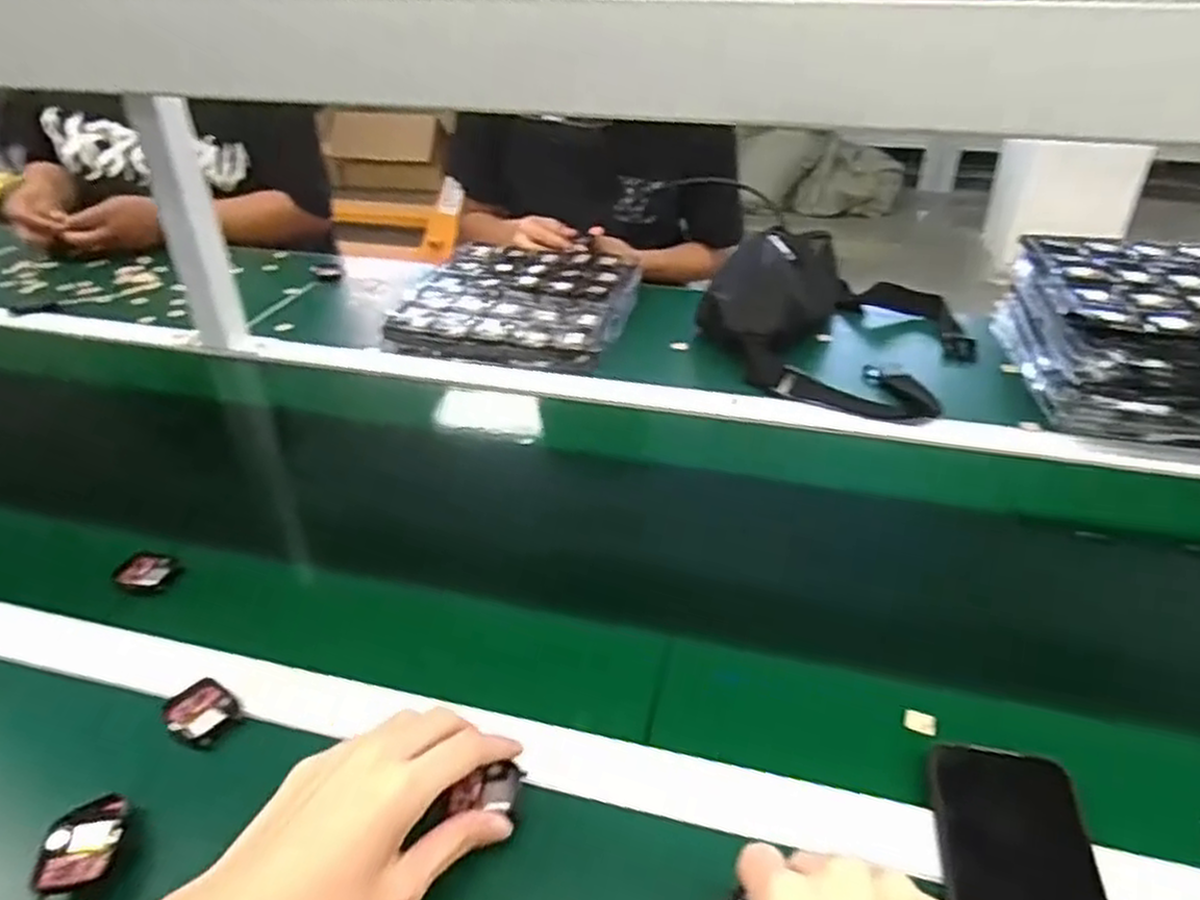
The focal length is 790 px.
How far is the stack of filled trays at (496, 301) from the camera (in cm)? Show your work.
Opposite edges: (401, 299), (630, 316)
Real span ≈ 29.5 cm
Apparent span = √((630 − 401)² + (316 − 299)²) = 230 px
Distance from the camera = focal length × real span / apparent span = 790 × 29.5 / 230 = 101.3 cm
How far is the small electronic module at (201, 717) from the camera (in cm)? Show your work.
Opposite edges: (173, 737), (228, 689)
Real span ≈ 4.7 cm
Apparent span = √((228 − 173)² + (737 − 689)²) = 73 px
Distance from the camera = focal length × real span / apparent span = 790 × 4.7 / 73 = 50.9 cm
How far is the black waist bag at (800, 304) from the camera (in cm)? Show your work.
Opposite edges: (712, 280), (942, 411)
Real span ≈ 30.7 cm
Apparent span = √((942 − 712)² + (411 − 280)²) = 265 px
Distance from the camera = focal length × real span / apparent span = 790 × 30.7 / 265 = 91.5 cm
